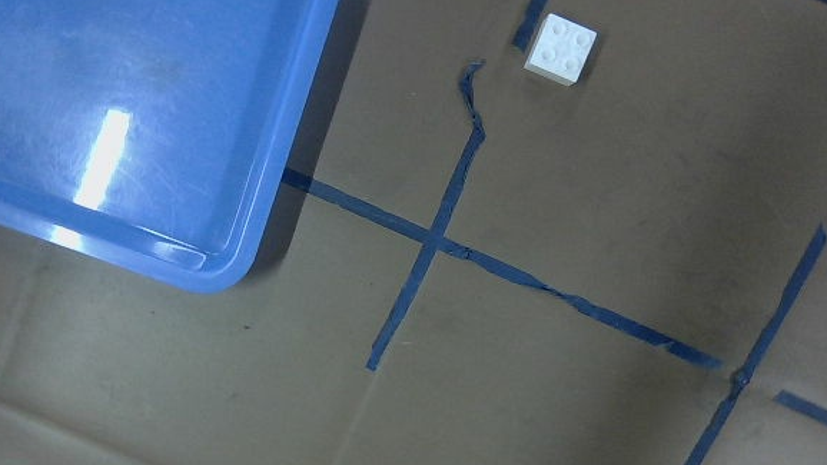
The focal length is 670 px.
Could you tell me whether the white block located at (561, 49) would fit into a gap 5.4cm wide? Yes
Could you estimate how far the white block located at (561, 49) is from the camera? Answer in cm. About 40.8cm
